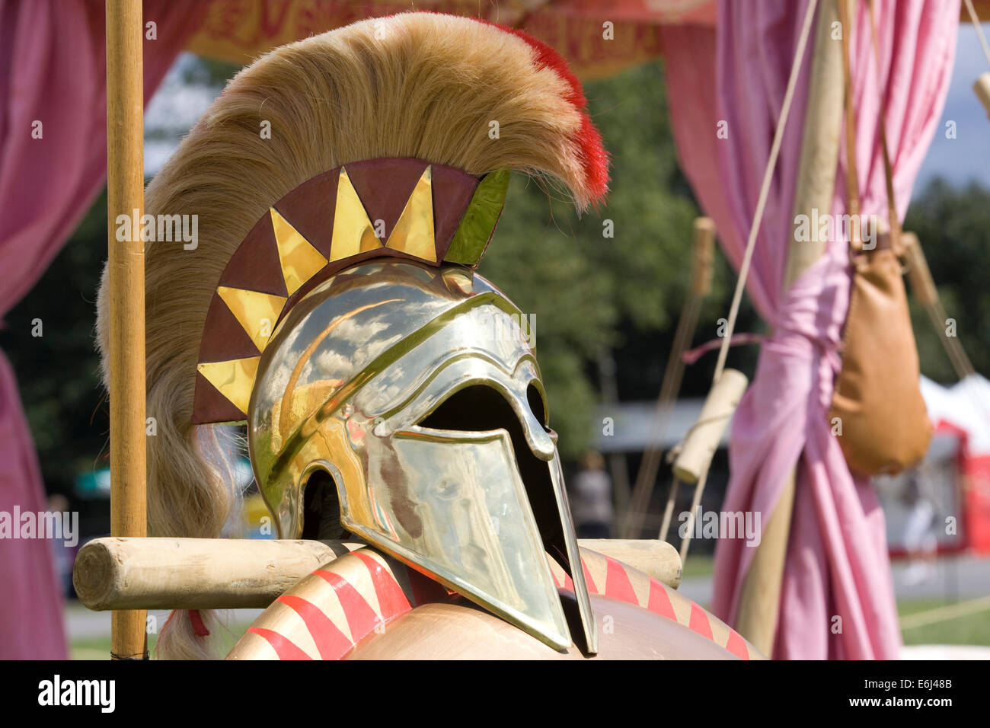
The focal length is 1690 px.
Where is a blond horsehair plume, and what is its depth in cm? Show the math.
Pixel: (305, 142)
Edges: (151, 528), (488, 28)
Apparent size = √((488 - 151)² + (528 - 28)²) = 603 px
Actual size ≈ 47.7 cm
Distance = focal length · actual size / apparent size = 1690 · 47.7 / 603 = 133.7 cm
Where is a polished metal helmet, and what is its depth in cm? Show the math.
Pixel: (402, 397)
Edges: (279, 203), (557, 646)
Apparent size = √((557 - 279)² + (646 - 203)²) = 523 px
Actual size ≈ 39.6 cm
Distance = focal length · actual size / apparent size = 1690 · 39.6 / 523 = 128.0 cm
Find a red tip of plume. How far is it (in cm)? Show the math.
Pixel: (580, 102)
Edges: (517, 29), (606, 191)
Apparent size = √((606 - 517)² + (191 - 29)²) = 185 px
Actual size ≈ 14.7 cm
Distance = focal length · actual size / apparent size = 1690 · 14.7 / 185 = 134.3 cm
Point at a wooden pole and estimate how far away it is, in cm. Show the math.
Pixel: (260, 572)
Edges: (72, 576), (676, 552)
Apparent size = √((676 - 72)² + (576 - 552)²) = 604 px
Actual size ≈ 41.0 cm
Distance = focal length · actual size / apparent size = 1690 · 41.0 / 604 = 114.7 cm
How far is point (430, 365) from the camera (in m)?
1.253
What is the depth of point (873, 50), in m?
1.942
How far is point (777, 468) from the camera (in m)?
1.899
